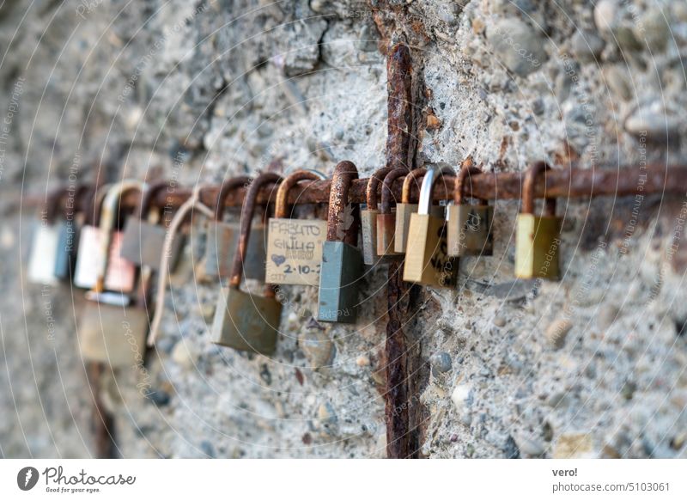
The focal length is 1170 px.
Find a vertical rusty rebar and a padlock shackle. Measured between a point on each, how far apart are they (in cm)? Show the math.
Vertical rusty rebar: at (395, 266), depth ≈ 73.2 cm
Padlock shackle: at (248, 223), depth ≈ 76.1 cm
Difference across the image ≈ 9.8 cm
Depth difference = 76.1 - 73.2 = 2.9 cm
Distance = √(difference across the image² + depth difference²) = √(9.8² + 2.9²) = 10.2 cm
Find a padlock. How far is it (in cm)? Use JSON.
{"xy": [112, 308], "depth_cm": 86.6}
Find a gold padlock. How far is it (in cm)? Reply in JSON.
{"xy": [241, 305], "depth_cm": 75.0}
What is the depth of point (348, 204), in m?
0.710
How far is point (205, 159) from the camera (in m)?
0.871
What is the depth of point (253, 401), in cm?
82.6
